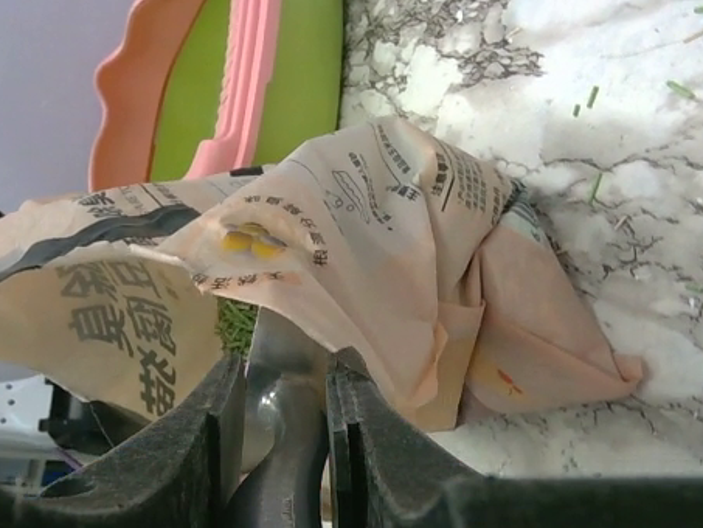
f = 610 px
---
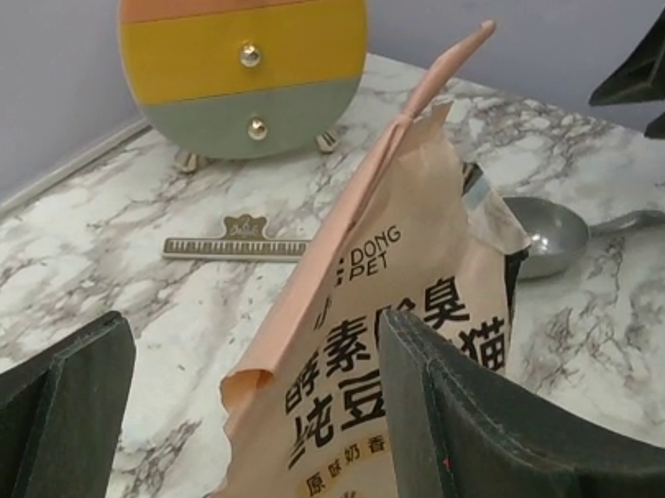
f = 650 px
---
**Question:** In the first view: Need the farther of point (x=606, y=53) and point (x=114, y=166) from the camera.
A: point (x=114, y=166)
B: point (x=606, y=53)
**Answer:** A

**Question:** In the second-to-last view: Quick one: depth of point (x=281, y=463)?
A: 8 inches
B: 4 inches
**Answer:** B

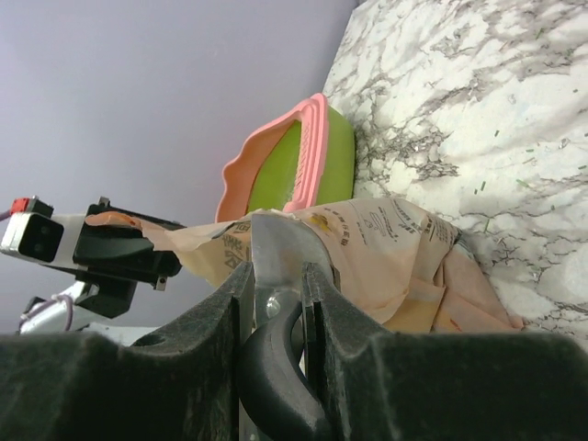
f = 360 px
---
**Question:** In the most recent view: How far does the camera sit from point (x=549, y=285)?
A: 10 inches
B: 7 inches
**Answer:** A

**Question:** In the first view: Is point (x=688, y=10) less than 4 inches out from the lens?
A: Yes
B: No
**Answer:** B

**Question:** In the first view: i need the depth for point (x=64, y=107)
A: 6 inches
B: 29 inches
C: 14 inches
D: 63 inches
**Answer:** B

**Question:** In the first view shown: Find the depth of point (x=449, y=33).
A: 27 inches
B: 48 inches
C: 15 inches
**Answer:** C

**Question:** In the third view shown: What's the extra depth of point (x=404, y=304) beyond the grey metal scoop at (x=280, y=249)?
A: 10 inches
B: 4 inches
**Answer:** B

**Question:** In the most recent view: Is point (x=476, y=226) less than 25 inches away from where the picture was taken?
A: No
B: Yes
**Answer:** B

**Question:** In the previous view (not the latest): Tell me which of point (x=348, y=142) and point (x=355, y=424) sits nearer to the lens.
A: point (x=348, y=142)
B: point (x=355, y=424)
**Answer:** B

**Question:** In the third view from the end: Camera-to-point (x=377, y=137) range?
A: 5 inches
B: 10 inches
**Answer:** B

